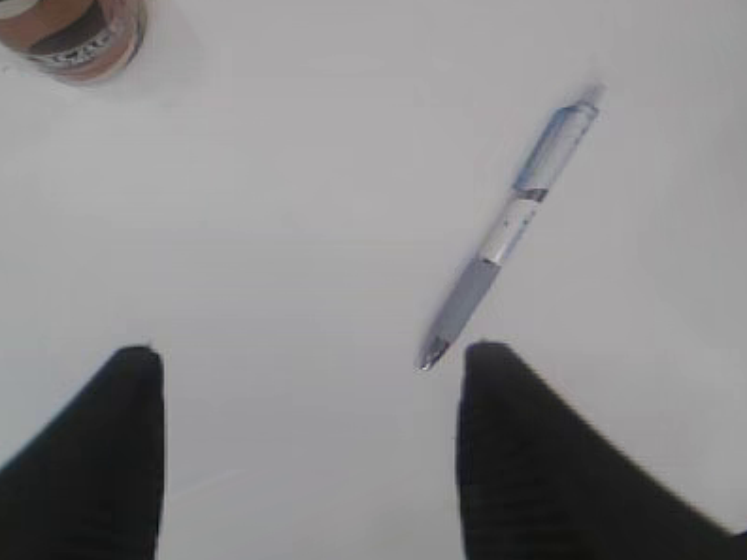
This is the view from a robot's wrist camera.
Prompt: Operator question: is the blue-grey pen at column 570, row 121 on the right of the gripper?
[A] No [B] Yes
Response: [B]

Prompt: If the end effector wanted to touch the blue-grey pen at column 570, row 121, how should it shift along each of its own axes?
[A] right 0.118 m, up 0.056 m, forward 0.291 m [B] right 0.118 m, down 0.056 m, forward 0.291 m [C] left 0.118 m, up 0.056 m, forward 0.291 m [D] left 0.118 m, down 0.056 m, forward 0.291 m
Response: [B]

